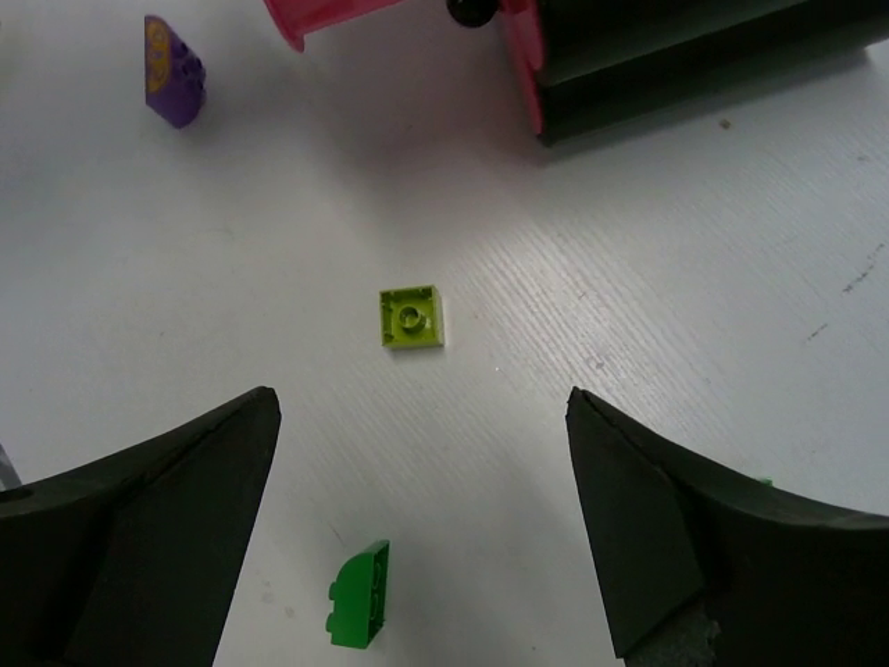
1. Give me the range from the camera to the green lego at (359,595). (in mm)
278 millimeters
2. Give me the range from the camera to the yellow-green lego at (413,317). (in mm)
315 millimeters
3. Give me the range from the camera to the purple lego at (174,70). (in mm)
344 millimeters
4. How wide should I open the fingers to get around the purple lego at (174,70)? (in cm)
3.8 centimeters
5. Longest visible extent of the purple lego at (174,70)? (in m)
0.057 meters
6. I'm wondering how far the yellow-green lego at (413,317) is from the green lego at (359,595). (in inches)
6.0 inches
